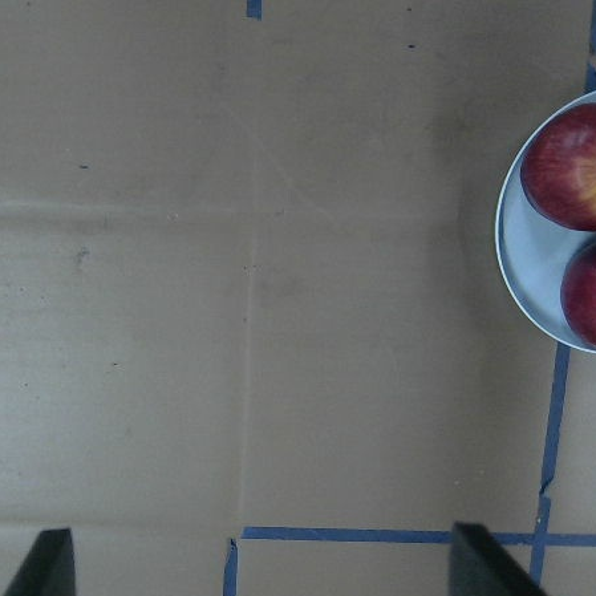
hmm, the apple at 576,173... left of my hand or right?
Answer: right
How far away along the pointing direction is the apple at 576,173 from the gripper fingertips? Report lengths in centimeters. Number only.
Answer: 21.4
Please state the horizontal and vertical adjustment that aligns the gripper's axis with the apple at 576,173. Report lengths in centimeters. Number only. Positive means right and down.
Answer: 19.9, -12.3
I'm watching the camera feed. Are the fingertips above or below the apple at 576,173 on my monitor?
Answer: below
